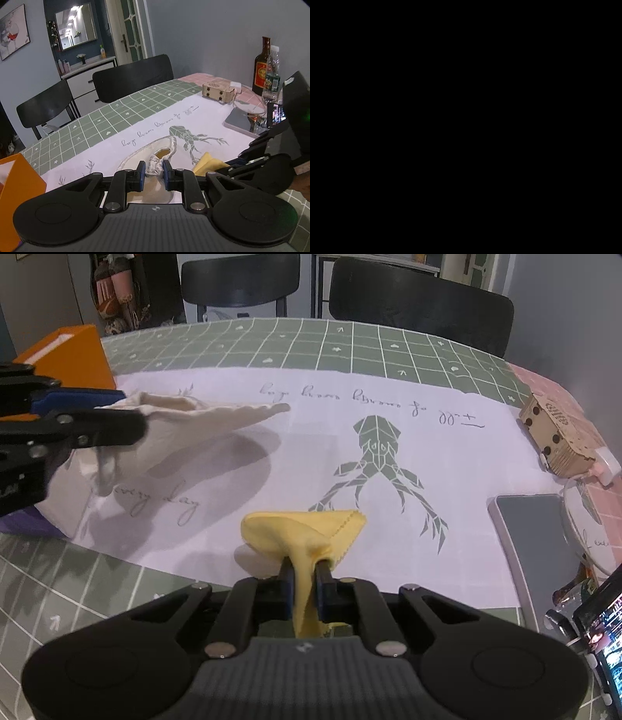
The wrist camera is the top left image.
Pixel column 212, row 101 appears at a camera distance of 0.47 m.
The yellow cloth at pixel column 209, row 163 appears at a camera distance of 0.21 m.
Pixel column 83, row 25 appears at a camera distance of 1.54 m.
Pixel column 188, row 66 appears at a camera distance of 0.82 m.
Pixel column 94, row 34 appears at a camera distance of 1.71 m.
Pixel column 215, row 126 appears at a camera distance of 0.36 m.
